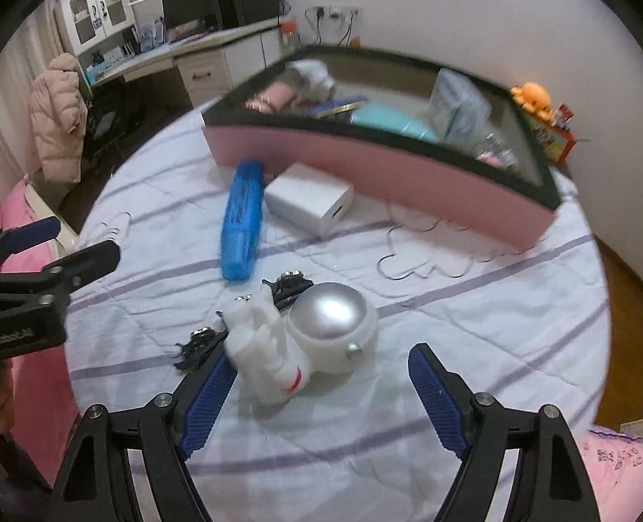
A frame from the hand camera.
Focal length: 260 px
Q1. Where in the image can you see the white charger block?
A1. column 310, row 200

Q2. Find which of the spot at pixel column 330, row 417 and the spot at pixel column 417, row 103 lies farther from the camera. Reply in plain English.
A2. That's the spot at pixel column 417, row 103.

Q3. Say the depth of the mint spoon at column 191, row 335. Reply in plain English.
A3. I don't see the mint spoon anywhere in the frame.

